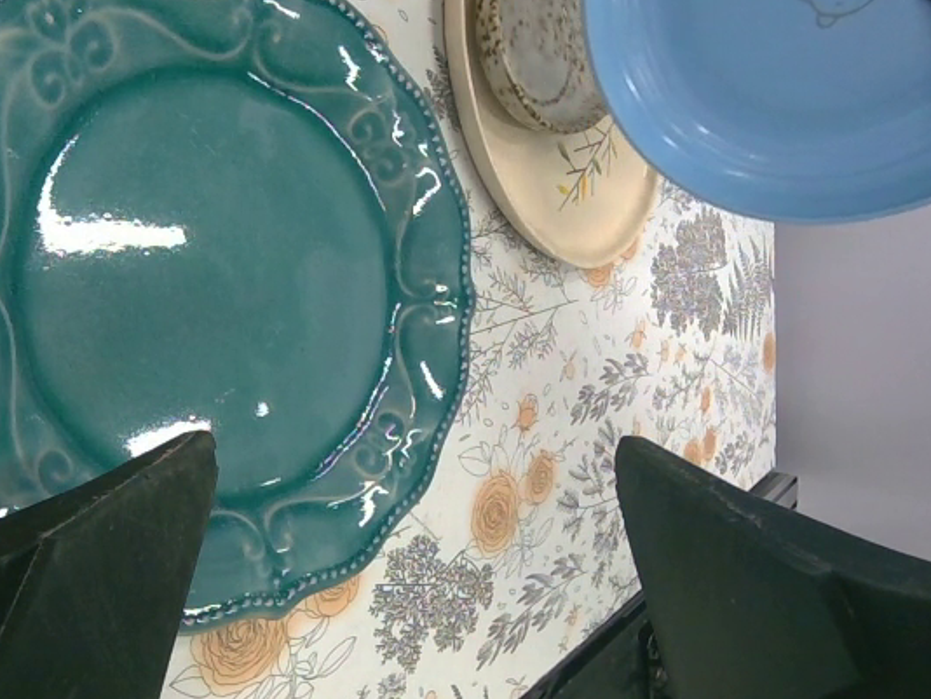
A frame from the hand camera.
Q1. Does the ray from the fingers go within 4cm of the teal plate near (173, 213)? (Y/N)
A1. N

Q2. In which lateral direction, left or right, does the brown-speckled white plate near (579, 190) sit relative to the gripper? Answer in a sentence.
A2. In the photo, the brown-speckled white plate near (579, 190) is found to the right of the gripper.

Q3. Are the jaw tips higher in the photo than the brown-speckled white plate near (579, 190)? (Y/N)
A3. N.

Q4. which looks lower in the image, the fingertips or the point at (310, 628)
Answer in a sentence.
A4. The point at (310, 628) is lower in the image.

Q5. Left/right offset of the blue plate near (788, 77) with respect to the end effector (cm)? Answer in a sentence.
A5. Measured left/right from the fingertips, the blue plate near (788, 77) sits 15cm right.

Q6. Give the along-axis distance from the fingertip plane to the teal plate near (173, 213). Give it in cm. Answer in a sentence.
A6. Counting only the direction the gripper points, the teal plate near (173, 213) is ahead of the jaw tips by 8cm.

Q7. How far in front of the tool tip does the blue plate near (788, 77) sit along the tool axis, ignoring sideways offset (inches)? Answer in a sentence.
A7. Moving straight along its axis, the tool tip reaches the level of the blue plate near (788, 77) after 8in.

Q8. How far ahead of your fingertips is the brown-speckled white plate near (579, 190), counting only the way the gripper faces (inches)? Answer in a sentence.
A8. Ignoring sideways offset, the brown-speckled white plate near (579, 190) is ahead of the fingertips along the approach axis by 9in.

